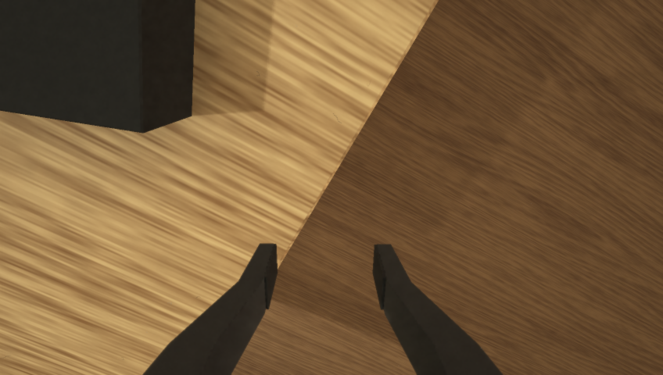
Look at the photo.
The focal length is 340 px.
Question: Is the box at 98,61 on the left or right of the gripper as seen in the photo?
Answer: I'm going with left.

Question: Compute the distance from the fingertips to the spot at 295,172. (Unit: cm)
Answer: Around 8.5 centimetres, I'd say.

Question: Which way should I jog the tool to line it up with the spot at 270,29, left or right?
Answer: Left, I think.

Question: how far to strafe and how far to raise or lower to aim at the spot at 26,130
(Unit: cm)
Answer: Needs 16.4 centimetres to the left and 3.1 centimetres up to point at the spot at 26,130.

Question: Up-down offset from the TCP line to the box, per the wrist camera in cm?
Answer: 6.6 centimetres up.

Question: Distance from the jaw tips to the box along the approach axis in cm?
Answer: About 3.0 centimetres along the axis.

